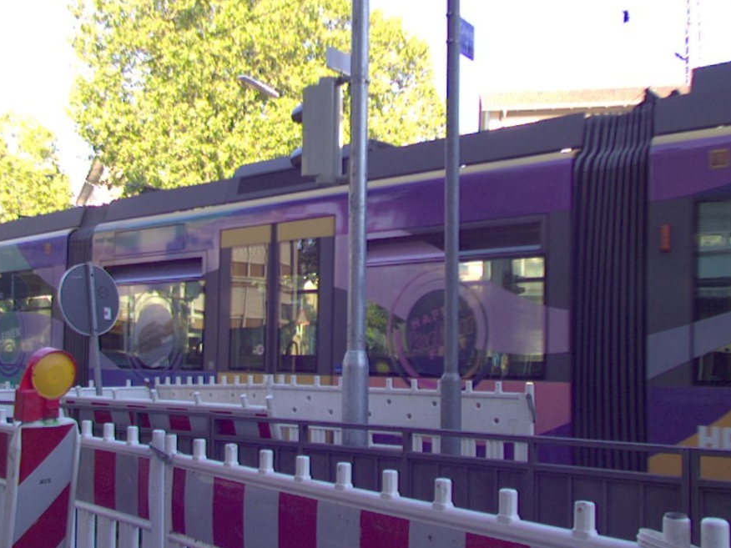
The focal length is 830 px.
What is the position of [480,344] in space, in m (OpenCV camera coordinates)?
(0.90, 0.55, 6.67)

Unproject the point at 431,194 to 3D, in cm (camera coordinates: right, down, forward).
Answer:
(54, -64, 707)

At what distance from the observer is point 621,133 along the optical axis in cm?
640

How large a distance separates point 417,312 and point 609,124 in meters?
2.05

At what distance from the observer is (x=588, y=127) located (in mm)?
6630

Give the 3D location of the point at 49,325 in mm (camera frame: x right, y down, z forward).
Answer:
(-4083, 646, 10467)

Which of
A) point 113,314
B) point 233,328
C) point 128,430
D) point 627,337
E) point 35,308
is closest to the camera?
point 128,430

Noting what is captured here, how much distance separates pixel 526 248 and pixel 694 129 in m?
1.40

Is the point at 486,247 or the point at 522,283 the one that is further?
the point at 486,247

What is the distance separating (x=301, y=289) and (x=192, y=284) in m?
1.57

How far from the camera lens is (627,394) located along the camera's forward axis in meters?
5.97

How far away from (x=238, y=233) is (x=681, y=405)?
178 inches

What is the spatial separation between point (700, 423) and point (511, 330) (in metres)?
1.52

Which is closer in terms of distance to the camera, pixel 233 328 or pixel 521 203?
pixel 521 203

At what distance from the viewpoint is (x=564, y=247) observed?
645cm

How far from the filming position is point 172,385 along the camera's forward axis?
26.7 feet

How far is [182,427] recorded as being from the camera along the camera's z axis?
5.39 meters

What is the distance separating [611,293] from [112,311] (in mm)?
4054

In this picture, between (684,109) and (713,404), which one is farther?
(684,109)

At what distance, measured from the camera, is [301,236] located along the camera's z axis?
7.96 metres

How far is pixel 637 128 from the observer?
633cm

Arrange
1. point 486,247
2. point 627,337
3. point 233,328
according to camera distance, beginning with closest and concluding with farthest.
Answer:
point 627,337 < point 486,247 < point 233,328

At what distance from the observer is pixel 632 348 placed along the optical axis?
5.97 meters
